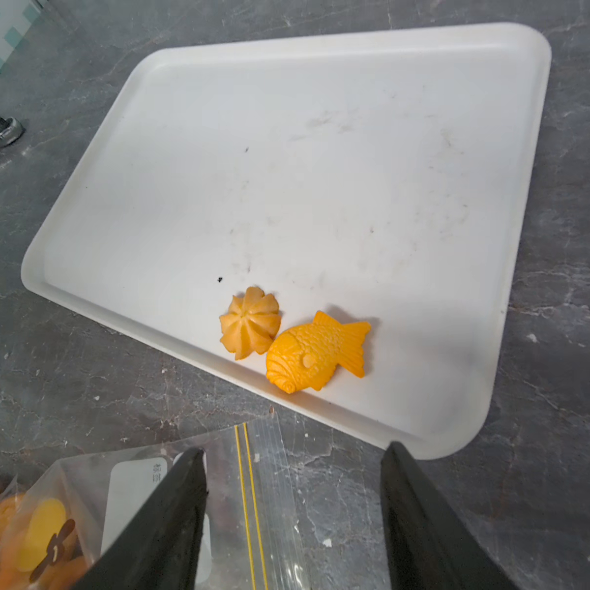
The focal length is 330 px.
> In this photo, with respect to the ziploc bag at column 88, row 494, does the white tray at column 317, row 168 appear left or right?
right
> Direction check: does moving the ziploc bag at column 88, row 494 to the fish-shaped cookie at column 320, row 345 mean going left or right in the image?
right
> The white tray at column 317, row 168 won't move. To reach it, does the ziploc bag at column 88, row 494 go up or down in the image?
up
> On the screen, to get to the white tray at column 317, row 168, which vertical direction does the fish-shaped cookie need to take?
up
